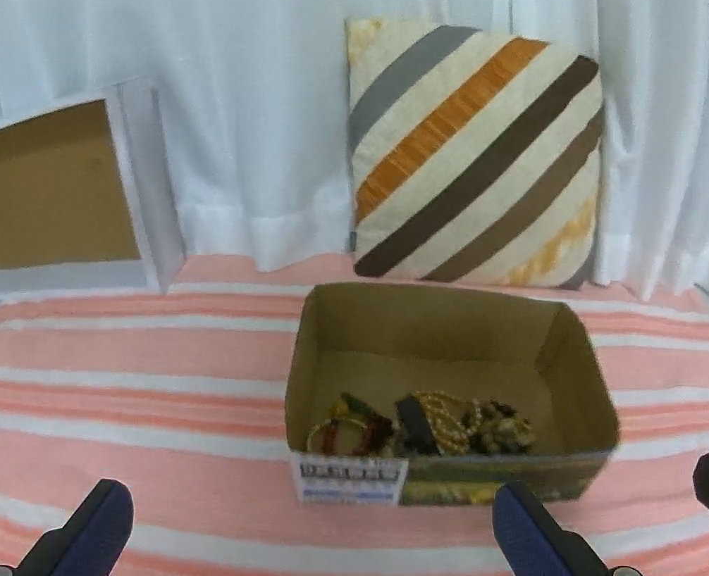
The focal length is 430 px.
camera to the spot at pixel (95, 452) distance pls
I'd estimate 0.359 m.

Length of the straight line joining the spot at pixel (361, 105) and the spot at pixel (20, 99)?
It's about 0.535 m.

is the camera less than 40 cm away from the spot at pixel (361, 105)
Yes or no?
no

